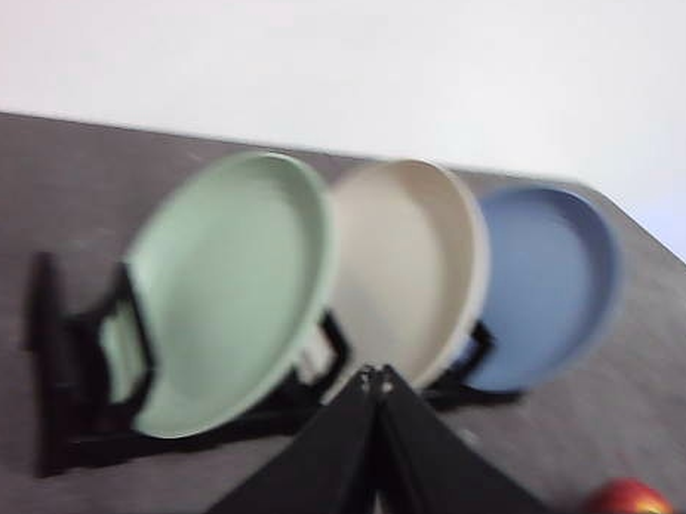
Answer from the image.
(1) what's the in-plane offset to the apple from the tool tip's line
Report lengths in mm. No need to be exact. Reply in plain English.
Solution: Go 179 millimeters right and 262 millimeters down.
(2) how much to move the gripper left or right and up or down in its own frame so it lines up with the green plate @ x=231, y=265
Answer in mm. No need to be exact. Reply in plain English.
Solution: It's 101 millimeters left and 102 millimeters down in the gripper's frame.
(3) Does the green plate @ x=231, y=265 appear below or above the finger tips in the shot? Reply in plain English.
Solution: In the shot, the green plate @ x=231, y=265 is above the finger tips.
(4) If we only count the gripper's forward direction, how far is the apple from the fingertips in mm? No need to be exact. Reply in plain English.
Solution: 278 millimeters from the fingertips.
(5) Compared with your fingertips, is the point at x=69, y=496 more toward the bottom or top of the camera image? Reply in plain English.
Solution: The point at x=69, y=496 is nearer the bottom of the camera image than the fingertips.
